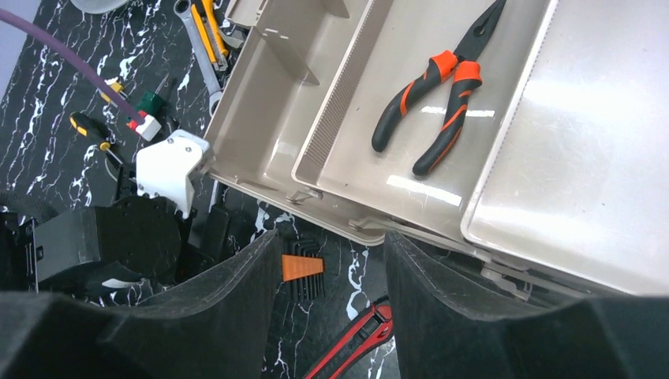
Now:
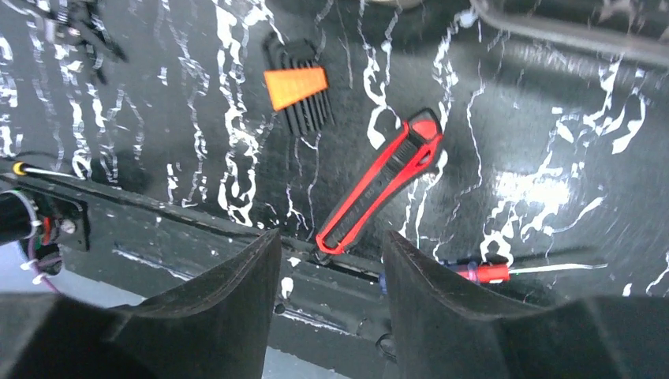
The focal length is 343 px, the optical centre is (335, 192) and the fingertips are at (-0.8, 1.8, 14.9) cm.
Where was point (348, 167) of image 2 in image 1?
[329, 331]
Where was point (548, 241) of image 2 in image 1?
out of view
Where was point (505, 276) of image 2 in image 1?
out of view
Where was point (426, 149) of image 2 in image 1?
[385, 326]
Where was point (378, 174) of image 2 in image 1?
[350, 340]
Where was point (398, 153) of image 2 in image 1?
[366, 326]
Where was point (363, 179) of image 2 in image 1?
[339, 342]
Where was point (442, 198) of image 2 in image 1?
[394, 365]
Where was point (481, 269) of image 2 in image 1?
out of view
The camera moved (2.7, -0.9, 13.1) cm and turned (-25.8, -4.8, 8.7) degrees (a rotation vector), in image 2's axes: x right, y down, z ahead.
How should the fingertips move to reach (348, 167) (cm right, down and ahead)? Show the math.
In image 1: (329, 331)
Lens distortion: small
With the camera's turn undone = (329, 331) rotated by (25.8, 4.8, -8.7) degrees = (366, 167)
Disparity in x = 366 - 348 = 18 px
Pixels from centre = 366 - 335 = 31 px
Depth = (focal length * move right - pixels from centre * move ahead) / disparity = (343 * 2.7 - 31 * 13.1) / 18 = (926.1 - 406.1) / 18 = 520 / 18 = 28.9 cm
Right of the camera = (x - centre x) * depth / focal length = (348 - 335) * 28.9 / 343 = 1.1 cm
Down from the camera = (y - centre y) * depth / focal length = (167 - 192) * 28.9 / 343 = -2.1 cm
Offset = (right, down, depth) - fingertips = (1.1, -2.1, 28.9) - (-0.8, 1.8, 14.9) = (1.9, -3.9, 14.0) cm
Would the fingertips close on that exact spot? no
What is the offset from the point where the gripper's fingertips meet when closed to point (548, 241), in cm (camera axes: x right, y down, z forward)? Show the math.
In image 1: out of view, so can't triangulate
Depth by eye ≈ 25.3 cm
Right of the camera ≈ 15.9 cm
Down from the camera ≈ 3.6 cm
Offset = (right, down, depth) - fingertips = (15.9, 3.6, 25.3) - (-0.8, 1.8, 14.9) = (16.7, 1.8, 10.4) cm
Would the fingertips close on that exact spot? no
